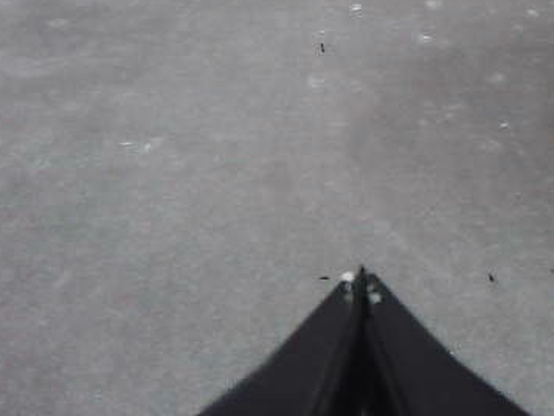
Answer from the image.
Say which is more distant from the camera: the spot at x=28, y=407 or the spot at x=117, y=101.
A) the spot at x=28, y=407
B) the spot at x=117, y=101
B
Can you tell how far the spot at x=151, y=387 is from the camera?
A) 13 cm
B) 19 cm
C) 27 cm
C
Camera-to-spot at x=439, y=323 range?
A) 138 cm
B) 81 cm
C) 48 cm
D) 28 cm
D
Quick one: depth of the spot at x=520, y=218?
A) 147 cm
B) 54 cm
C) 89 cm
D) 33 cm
D
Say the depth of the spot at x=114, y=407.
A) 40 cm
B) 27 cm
B
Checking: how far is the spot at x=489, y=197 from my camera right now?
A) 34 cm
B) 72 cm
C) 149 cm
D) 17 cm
A
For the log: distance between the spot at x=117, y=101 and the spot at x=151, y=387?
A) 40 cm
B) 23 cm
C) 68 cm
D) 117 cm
B
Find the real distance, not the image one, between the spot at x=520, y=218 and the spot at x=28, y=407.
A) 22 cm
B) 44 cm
A
